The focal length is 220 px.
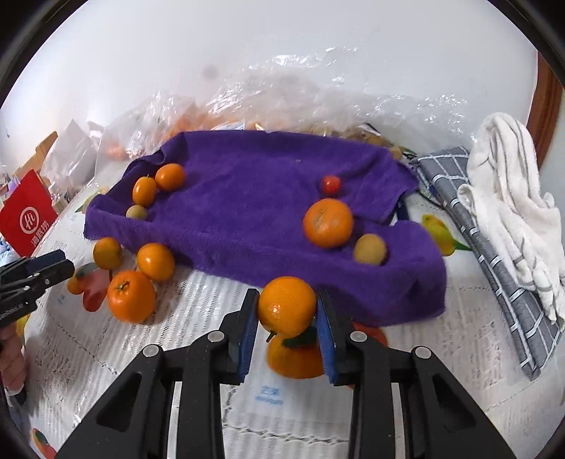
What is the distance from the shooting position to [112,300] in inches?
4.56

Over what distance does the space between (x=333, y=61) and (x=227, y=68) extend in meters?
0.202

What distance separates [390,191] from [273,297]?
0.165 meters

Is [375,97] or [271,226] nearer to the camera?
[271,226]

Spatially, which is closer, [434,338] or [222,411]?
[222,411]

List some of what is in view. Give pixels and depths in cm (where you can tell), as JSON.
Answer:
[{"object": "orange", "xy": [286, 307], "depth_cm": 10.0}, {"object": "purple towel", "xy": [254, 197], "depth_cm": 22.7}, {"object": "worktop", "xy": [459, 359]}]

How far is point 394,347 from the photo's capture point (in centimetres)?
12.6

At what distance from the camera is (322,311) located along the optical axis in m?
0.095

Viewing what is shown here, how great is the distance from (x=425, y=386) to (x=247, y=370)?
0.211ft

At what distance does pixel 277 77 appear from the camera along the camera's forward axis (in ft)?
0.935

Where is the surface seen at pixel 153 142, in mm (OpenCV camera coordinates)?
(-229, -166, 294)

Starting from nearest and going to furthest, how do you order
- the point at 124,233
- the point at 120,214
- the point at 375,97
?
1. the point at 124,233
2. the point at 120,214
3. the point at 375,97

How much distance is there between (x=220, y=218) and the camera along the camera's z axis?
0.207m

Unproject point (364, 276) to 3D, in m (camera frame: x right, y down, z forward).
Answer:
(0.049, 0.023, 0.129)

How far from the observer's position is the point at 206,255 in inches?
6.05

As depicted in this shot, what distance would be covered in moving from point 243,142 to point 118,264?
9.07 inches

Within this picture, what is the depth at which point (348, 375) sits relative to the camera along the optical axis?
0.063 meters

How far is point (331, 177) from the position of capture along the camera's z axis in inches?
8.69
